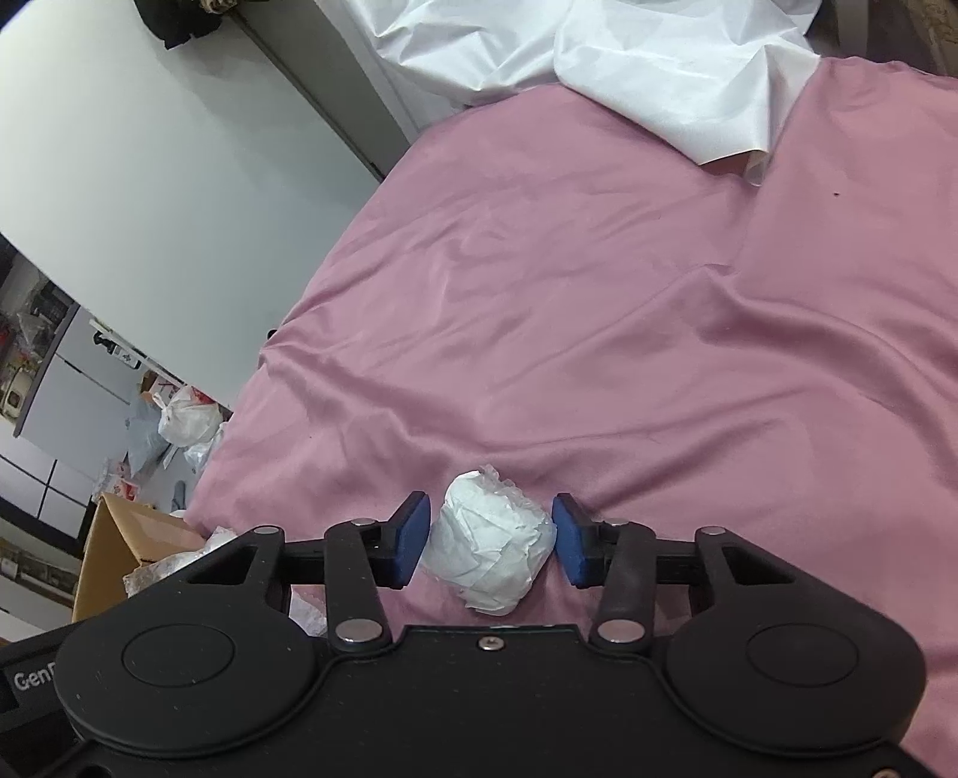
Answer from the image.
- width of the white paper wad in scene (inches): 1.4
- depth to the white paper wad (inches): 4.9
